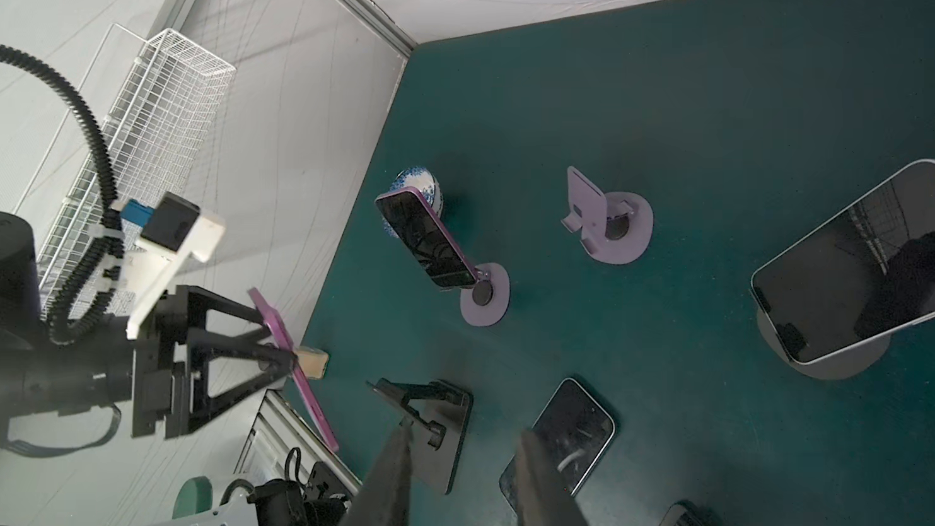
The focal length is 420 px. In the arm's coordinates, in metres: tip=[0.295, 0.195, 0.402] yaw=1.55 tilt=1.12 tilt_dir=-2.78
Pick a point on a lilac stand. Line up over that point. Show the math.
Lilac stand: pixel (593, 207)
Where the gripper would land: (734, 475)
Offset right in the picture: about -0.054 m
Offset up in the picture: about 0.227 m
Picture right, in the arm's axes = (cos(yaw), sin(yaw)) = (cos(1.55), sin(1.55)) = (0.021, 1.000)
Picture up, in the arm's axes = (-sin(yaw), cos(yaw)) = (-1.000, 0.021)
Move = offset right * picture right + offset up * picture up = -0.054 * (0.021, 1.000) + 0.227 * (-1.000, 0.021) = (-0.228, -0.049) m
Target = tip + move = (0.295, 0.195) + (-0.228, -0.049) = (0.067, 0.146) m
Length of the move = sqrt((-0.228)^2 + (-0.049)^2) = 0.233 m
Lined up already (within 0.02 m)? 0.233 >= 0.02, so no
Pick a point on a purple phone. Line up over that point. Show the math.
Purple phone: pixel (429, 241)
Where the gripper would land: (734, 475)
Offset right in the picture: about -0.235 m
Offset up in the picture: about 0.222 m
Picture right, in the arm's axes = (cos(yaw), sin(yaw)) = (cos(1.55), sin(1.55)) = (0.021, 1.000)
Picture up, in the arm's axes = (-sin(yaw), cos(yaw)) = (-1.000, 0.021)
Move = offset right * picture right + offset up * picture up = -0.235 * (0.021, 1.000) + 0.222 * (-1.000, 0.021) = (-0.227, -0.230) m
Target = tip + move = (0.295, 0.195) + (-0.227, -0.230) = (0.068, -0.035) m
Length of the move = sqrt((-0.227)^2 + (-0.230)^2) = 0.323 m
Lined up already (within 0.02 m)? 0.323 >= 0.02, so no
